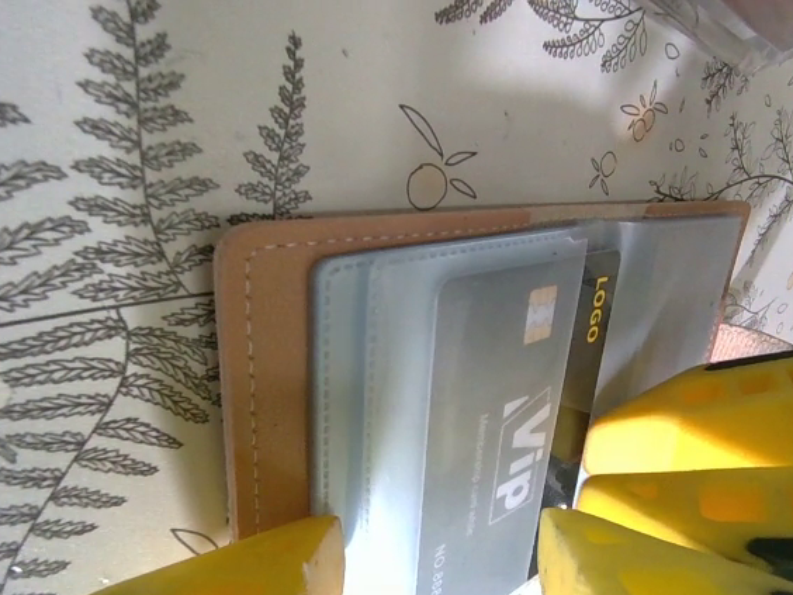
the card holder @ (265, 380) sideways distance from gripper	Left 2.6 cm
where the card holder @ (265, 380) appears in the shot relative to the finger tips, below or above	Above
